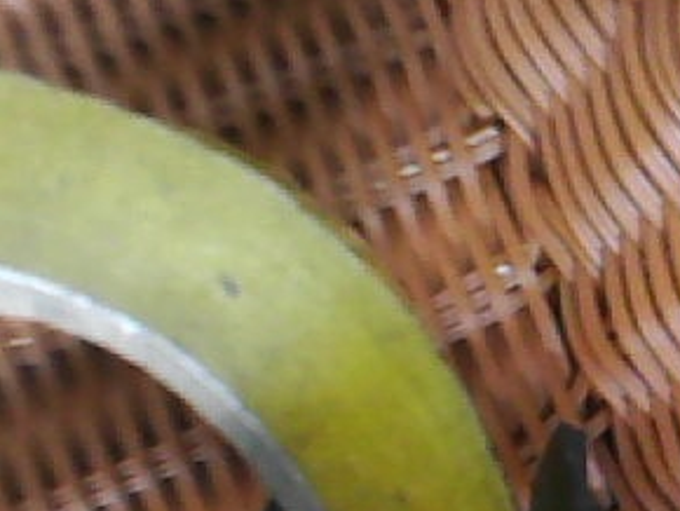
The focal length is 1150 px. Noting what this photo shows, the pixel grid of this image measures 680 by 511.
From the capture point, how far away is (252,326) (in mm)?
96

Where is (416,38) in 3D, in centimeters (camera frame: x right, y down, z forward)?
(1.2, -3.2, 17.4)

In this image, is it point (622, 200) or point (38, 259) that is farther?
point (622, 200)

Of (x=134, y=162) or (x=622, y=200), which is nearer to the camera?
(x=134, y=162)

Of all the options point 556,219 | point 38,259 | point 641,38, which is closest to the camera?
point 38,259

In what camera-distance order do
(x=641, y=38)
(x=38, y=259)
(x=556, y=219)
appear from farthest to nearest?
1. (x=556, y=219)
2. (x=641, y=38)
3. (x=38, y=259)

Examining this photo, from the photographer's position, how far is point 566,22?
144 mm

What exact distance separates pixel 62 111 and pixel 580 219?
8.2 cm

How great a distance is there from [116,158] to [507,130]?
84mm

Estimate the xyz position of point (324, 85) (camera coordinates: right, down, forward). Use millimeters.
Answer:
(-2, -26, 176)

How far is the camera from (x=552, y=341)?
16.7 centimetres

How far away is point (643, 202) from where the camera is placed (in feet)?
0.465

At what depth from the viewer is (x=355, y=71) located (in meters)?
0.176

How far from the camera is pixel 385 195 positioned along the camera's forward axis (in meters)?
0.174

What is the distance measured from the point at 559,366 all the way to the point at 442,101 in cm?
4.3

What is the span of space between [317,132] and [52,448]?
0.205ft

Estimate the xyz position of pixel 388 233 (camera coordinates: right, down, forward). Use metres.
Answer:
(0.007, -0.003, 0.173)

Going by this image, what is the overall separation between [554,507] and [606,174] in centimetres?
4.9

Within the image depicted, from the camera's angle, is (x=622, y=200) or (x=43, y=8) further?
(x=43, y=8)

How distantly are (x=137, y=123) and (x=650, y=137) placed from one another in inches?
2.67

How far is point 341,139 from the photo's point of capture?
0.575 ft

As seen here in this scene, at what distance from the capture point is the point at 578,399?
16.6 centimetres

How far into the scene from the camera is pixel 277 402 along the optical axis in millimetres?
96
